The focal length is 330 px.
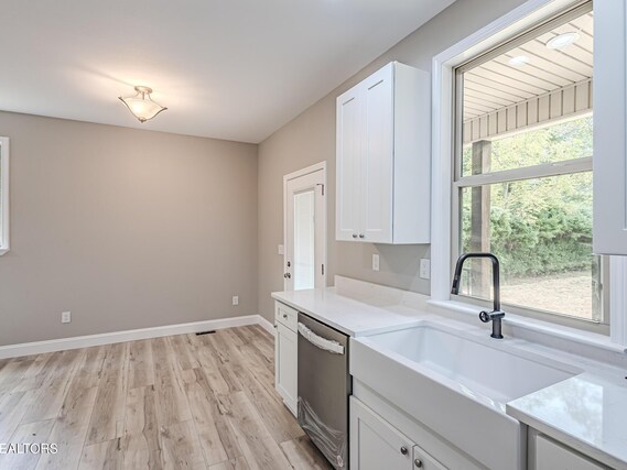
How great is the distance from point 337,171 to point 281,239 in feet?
6.08

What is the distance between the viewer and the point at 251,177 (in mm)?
4813

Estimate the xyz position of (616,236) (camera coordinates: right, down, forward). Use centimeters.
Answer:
(91, 0, 101)

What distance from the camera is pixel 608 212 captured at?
3.35ft

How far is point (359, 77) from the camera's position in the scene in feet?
8.85

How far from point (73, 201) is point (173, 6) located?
9.49 feet

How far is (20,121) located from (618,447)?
16.7ft

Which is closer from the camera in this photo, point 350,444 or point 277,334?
point 350,444

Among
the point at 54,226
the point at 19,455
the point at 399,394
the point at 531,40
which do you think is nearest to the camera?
the point at 399,394

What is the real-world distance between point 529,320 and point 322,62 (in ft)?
7.30

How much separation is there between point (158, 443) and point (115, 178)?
3.10 meters

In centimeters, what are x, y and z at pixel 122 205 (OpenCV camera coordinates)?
(-235, -37, 404)

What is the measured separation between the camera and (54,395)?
272cm

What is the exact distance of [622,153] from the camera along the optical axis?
99 centimetres

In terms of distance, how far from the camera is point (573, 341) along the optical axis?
135 centimetres

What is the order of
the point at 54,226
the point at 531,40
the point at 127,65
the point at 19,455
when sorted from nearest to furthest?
the point at 531,40, the point at 19,455, the point at 127,65, the point at 54,226

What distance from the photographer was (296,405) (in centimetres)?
224

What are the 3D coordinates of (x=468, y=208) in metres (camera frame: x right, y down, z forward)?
(0.91, -0.16, 1.94)

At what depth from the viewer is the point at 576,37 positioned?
147 centimetres

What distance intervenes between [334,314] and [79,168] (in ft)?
11.9

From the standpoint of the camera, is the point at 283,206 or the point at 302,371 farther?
the point at 283,206

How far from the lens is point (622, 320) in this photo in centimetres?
123
